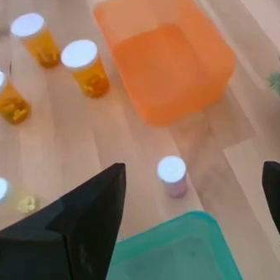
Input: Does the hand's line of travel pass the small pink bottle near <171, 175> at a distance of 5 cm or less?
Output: Nope.
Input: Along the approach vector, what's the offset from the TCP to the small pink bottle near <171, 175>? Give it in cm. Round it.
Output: Around 12 cm.
